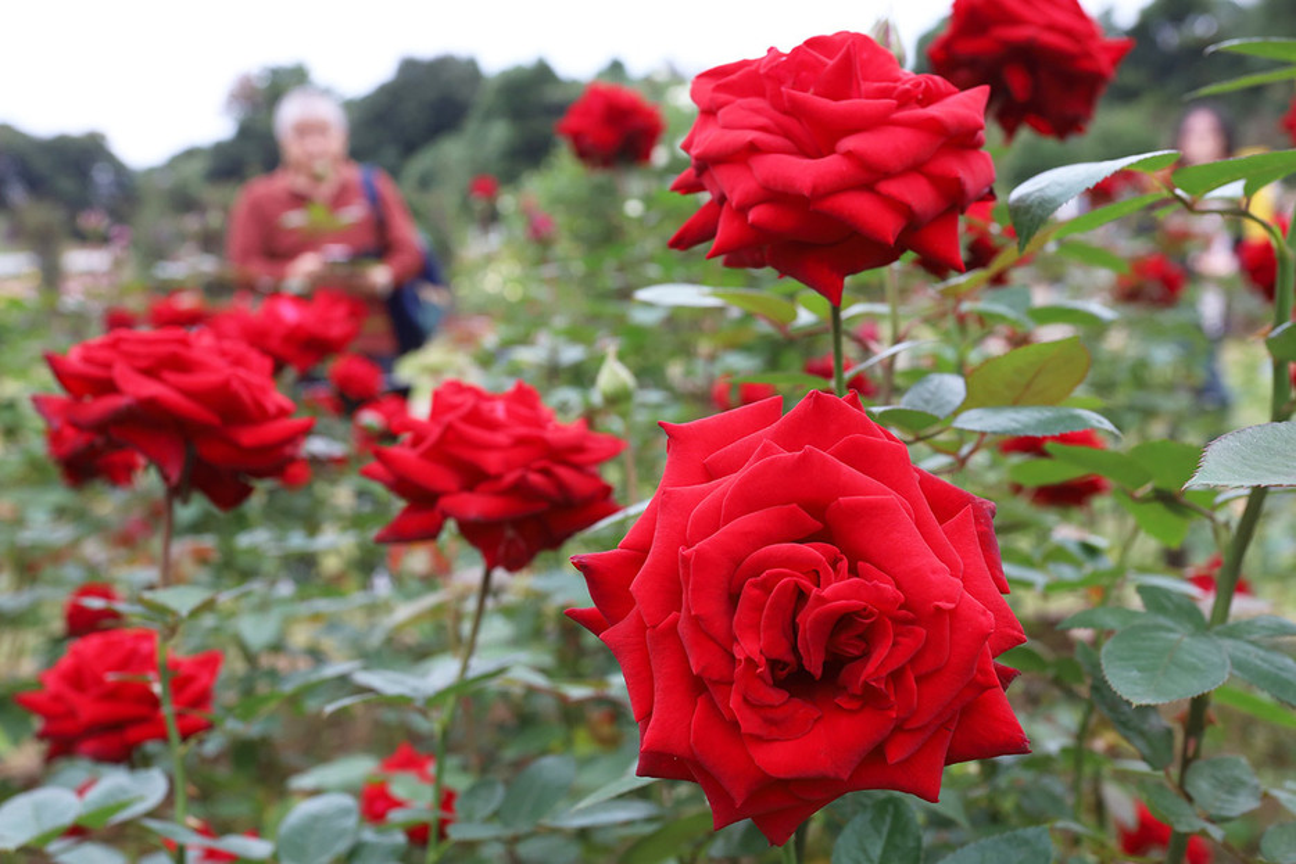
Query: Tell me the width of the red rose at (805,616) in the real world. Measure in inches. Round it.
Result: 4
Query: Which is farther away in this picture, the red rose at (805,616) or the green leaf at (1069,187)?
Result: green leaf
Query: Seen from the camera, which is farther off, the green stem at (838,355) or the blurred red flower at (831,162)?
Result: green stem
Query: What's the actual width across the blurred red flower at (831,162) in inches? Round it.
Result: 4
